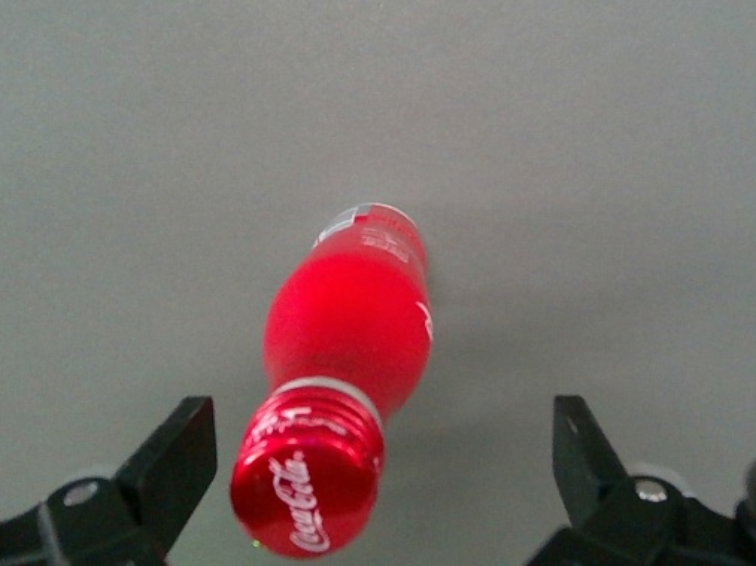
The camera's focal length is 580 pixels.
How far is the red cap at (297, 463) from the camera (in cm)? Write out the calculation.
Real size ≈ 2.4 cm
Endpoints: (243, 445), (375, 491)
Size in pixels = sqrt((375 - 243)^2 + (491 - 445)^2) = 140 px
Depth = focal length * real size / size in pixels = 580 * 2.4 / 140 = 9.9 cm
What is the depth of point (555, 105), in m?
0.28
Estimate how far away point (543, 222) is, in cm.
28.7
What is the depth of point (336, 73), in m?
0.27
